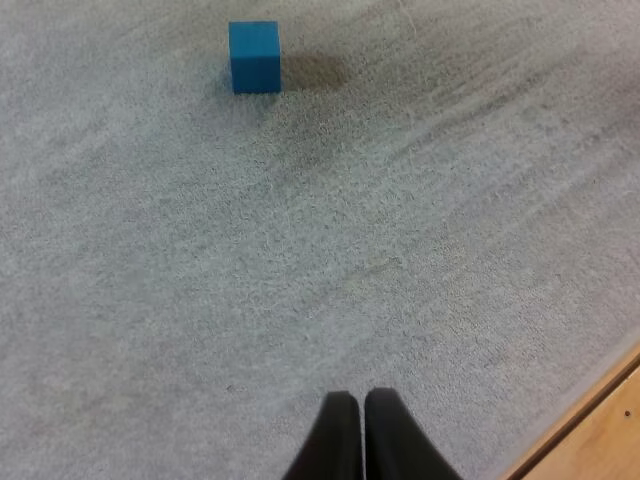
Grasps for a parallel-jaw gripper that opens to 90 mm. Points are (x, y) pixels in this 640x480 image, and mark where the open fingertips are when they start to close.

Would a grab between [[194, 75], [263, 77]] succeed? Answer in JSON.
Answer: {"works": false, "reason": "finger_hits_object"}

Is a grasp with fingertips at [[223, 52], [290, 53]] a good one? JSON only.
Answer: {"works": true}

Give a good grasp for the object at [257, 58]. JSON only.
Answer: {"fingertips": [[220, 68], [293, 66]]}

